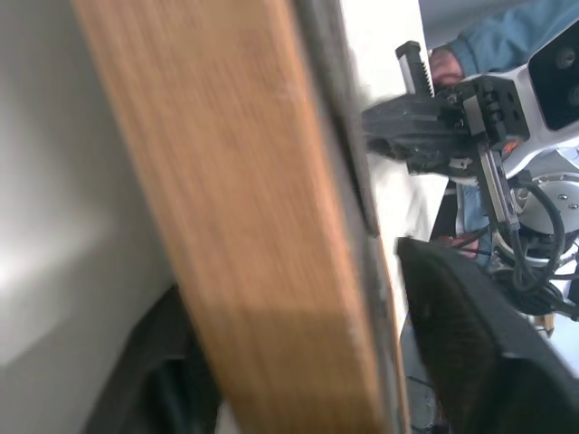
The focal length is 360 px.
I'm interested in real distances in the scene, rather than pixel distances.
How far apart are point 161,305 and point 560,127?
20.5 cm

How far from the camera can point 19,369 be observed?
0.203 feet

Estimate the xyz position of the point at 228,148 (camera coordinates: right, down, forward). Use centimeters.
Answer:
(-0.9, -1.1, 5.5)

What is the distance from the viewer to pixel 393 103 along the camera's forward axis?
6.13 inches

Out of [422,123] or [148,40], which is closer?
[148,40]

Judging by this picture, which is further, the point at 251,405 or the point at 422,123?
the point at 422,123

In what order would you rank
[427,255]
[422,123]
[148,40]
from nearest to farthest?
[148,40] → [427,255] → [422,123]

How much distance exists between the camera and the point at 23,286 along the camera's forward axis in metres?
0.062

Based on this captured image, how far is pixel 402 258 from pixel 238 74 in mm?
64

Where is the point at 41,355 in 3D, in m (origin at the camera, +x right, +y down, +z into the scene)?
(-0.045, 0.025, 0.064)

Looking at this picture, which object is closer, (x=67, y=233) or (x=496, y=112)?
(x=67, y=233)

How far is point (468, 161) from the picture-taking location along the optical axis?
0.623 ft

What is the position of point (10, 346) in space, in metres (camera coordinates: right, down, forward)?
(-0.048, 0.022, 0.061)

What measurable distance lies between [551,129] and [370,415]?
190 millimetres

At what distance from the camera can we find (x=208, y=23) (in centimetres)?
5.1

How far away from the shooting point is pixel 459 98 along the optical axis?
0.179 metres

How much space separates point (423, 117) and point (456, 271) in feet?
0.357

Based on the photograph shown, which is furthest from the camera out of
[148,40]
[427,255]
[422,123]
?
[422,123]

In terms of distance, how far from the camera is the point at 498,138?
18.2cm

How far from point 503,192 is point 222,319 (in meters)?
0.187

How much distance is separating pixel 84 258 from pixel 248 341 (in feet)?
0.123

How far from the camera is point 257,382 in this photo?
2.47 inches

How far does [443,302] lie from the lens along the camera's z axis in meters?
0.073
